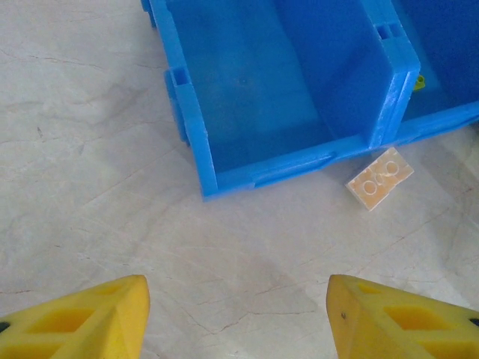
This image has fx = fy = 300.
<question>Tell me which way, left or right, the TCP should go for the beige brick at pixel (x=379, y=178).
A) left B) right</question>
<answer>B) right</answer>
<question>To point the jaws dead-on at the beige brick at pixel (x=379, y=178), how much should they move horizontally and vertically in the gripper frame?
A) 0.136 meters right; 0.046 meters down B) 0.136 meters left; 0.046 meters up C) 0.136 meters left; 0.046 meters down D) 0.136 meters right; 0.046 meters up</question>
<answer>A) 0.136 meters right; 0.046 meters down</answer>
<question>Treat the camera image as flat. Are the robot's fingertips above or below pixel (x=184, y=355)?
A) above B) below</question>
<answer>A) above</answer>
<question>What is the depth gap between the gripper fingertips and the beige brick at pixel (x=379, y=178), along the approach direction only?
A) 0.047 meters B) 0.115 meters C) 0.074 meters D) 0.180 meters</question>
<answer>D) 0.180 meters</answer>
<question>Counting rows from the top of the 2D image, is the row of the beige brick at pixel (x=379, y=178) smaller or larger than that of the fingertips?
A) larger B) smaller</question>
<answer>B) smaller</answer>
